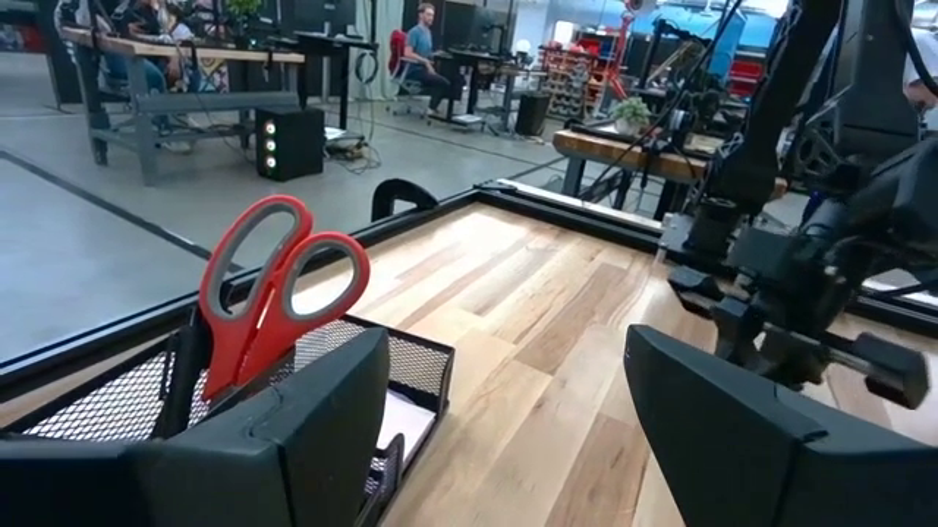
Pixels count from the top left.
To grasp the organizer at x=125, y=387, the jaws have to slide left.
The red-handled scissors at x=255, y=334 lie to the gripper's left.
Along the tool axis, the organizer at x=125, y=387 sits beyond the tool tip by 83 millimetres.
Ignoring sideways offset, the red-handled scissors are ahead of the fingertips along the gripper's axis by 104 millimetres.
